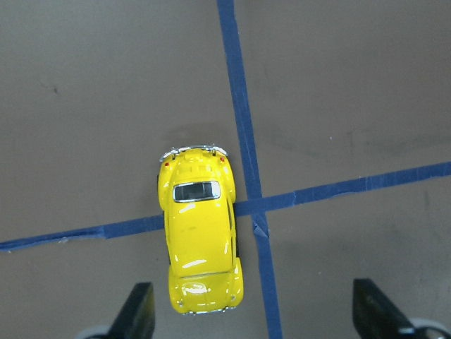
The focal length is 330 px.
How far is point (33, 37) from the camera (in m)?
0.191
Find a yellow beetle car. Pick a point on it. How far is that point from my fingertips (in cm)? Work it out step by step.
Where the fingertips would meet: at (251, 287), depth: about 16.0 cm
Yellow beetle car: at (196, 183), depth: about 18.6 cm
Ahead = object depth - fingertip depth = 18.6 - 16.0 = 2.6 cm
Right of the fingertips: about -2.9 cm
Down from the fingertips: about -4.9 cm
Straight-line distance = sqrt(ahead^2 + right^2 + down^2) = sqrt(2.6^2 + (-2.9)^2 + (-4.9)^2) = 6.3 cm
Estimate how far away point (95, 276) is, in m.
0.222
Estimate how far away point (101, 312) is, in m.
0.228
